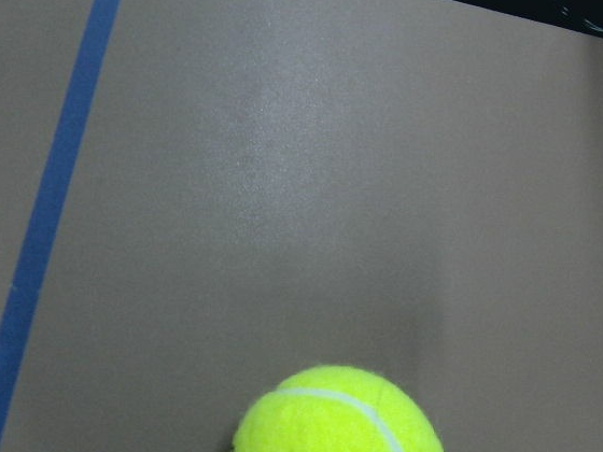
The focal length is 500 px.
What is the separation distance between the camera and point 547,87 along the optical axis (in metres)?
0.249

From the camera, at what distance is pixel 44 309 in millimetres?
177

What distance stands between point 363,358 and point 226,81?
12.9 centimetres

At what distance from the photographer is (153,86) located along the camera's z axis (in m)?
0.205

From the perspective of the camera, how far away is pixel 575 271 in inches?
8.94

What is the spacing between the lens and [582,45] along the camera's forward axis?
26.2 cm

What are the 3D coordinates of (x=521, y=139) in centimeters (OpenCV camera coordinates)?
(10.6, -4.2, 23.8)

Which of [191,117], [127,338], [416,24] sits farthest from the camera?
[416,24]

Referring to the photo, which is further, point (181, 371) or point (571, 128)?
point (571, 128)

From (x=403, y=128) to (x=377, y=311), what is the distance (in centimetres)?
8.4

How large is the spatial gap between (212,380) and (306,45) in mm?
149

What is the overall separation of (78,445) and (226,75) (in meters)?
0.153

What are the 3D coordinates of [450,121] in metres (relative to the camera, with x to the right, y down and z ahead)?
(0.070, -0.049, 0.232)

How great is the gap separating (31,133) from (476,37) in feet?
0.684

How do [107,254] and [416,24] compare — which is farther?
[416,24]

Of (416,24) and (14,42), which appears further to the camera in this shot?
(416,24)

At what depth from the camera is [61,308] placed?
0.178 m

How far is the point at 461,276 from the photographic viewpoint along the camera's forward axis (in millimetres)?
214

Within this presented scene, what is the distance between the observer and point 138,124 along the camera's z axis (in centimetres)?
20.0

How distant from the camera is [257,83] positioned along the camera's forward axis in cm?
21.6

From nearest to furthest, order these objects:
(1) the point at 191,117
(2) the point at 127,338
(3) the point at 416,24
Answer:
(2) the point at 127,338, (1) the point at 191,117, (3) the point at 416,24

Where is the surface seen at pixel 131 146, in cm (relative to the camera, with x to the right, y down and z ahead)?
(-6.8, -3.2, 19.7)

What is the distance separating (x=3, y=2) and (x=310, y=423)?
0.660 ft
